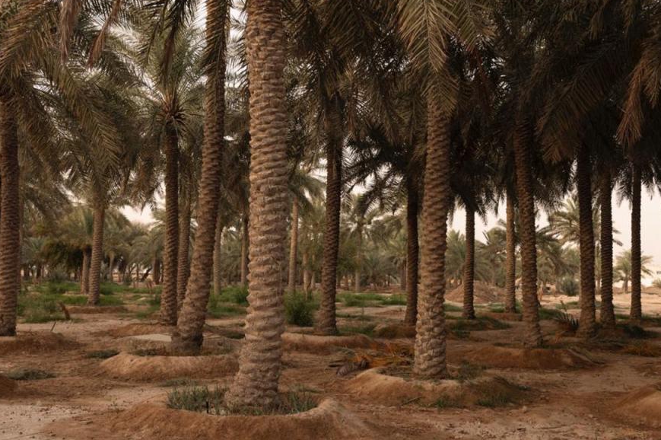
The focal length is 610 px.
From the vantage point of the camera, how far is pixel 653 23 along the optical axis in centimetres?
1137

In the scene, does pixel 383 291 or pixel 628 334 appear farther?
pixel 383 291

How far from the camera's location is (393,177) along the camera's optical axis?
2358 centimetres

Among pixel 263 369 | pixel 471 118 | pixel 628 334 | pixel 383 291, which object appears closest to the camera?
pixel 263 369

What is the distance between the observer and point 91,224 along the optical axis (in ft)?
154

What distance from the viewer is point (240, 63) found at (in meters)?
14.1

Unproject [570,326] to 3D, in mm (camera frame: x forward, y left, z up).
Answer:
(21066, -8221, -3656)

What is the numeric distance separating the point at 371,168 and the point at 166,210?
7763 mm

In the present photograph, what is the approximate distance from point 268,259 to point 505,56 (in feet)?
31.1

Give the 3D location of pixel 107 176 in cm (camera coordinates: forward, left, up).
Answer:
(1828, 667, 131)

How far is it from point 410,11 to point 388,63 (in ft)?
18.1

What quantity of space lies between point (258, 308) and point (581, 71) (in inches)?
335

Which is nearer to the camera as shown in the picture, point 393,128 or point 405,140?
point 393,128

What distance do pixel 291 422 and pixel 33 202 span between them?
33231 mm

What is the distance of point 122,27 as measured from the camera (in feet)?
53.4

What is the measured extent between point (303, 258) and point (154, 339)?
3021cm

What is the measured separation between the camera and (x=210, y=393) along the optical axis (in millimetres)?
8525

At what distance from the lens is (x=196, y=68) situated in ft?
63.8

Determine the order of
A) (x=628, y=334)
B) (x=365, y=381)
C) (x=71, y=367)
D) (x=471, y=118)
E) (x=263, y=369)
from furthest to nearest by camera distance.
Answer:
(x=628, y=334), (x=471, y=118), (x=71, y=367), (x=365, y=381), (x=263, y=369)

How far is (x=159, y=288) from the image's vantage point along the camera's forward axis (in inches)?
2030

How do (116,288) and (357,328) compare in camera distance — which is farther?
(116,288)

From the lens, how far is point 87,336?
18.6m

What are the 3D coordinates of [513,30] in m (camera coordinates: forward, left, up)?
(13.70, -4.08, 4.21)
